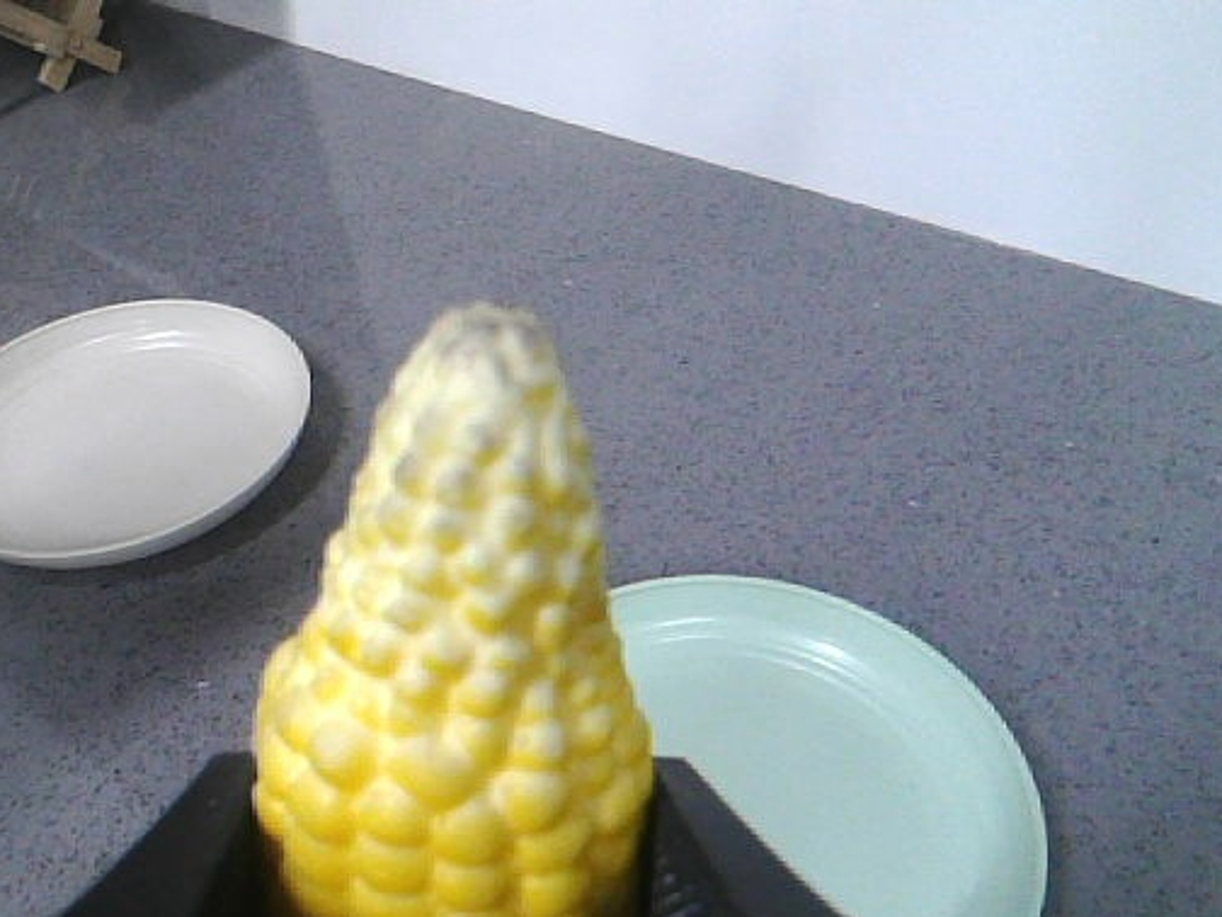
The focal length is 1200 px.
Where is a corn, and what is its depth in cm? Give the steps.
Position in the image: (452, 738)
Endpoints: (256, 732), (649, 740)
Span in the image = √((649 − 256)² + (740 − 732)²) = 393 px
Real span ≈ 3.5 cm
Depth = focal length × real span ÷ span in the image = 1200 × 3.5 ÷ 393 = 10.7 cm
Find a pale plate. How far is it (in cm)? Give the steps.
Position in the image: (847, 741)
Endpoints: (658, 580), (1039, 914)
Span in the image = √((1039 − 658)² + (914 − 580)²) = 507 px
Real span ≈ 17.7 cm
Depth = focal length × real span ÷ span in the image = 1200 × 17.7 ÷ 507 = 41.9 cm
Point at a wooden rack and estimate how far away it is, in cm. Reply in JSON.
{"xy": [76, 47], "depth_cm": 93.5}
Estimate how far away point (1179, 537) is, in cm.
50.8
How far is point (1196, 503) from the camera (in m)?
0.52
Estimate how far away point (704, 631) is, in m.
0.48
